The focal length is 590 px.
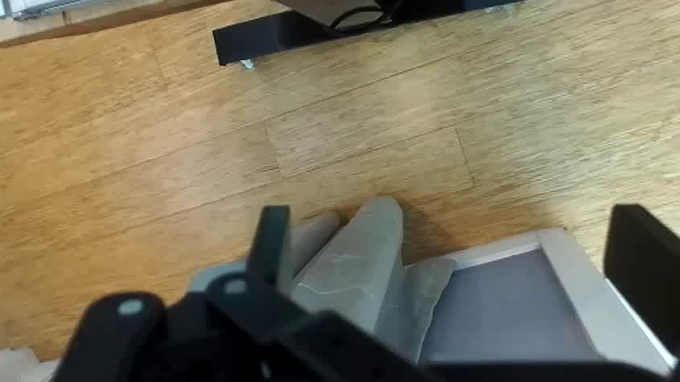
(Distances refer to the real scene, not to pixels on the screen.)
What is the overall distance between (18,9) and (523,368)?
48.2 cm

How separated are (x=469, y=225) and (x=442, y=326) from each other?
287mm

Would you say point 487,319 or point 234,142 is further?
point 234,142

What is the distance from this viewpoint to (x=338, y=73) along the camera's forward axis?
1.10 meters

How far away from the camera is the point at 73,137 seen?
123.2cm

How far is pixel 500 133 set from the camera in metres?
1.06

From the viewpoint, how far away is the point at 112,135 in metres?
1.21

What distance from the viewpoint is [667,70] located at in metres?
0.99

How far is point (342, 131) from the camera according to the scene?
1121 millimetres

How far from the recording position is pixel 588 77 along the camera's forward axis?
1.02 m

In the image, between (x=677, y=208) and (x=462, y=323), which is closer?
(x=462, y=323)

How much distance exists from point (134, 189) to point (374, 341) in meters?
1.21

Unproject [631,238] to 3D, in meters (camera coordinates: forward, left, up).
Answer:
(0.148, -0.073, -0.012)

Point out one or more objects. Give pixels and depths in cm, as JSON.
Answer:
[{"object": "wooden floor", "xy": [334, 135], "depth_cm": 112.5}]

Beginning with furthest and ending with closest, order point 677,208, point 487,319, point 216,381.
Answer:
point 677,208 → point 487,319 → point 216,381

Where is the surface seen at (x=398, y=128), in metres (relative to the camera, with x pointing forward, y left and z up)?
(1.098, -0.110, 0.119)

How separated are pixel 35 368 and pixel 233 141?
0.69m

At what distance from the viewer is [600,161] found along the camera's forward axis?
1035mm
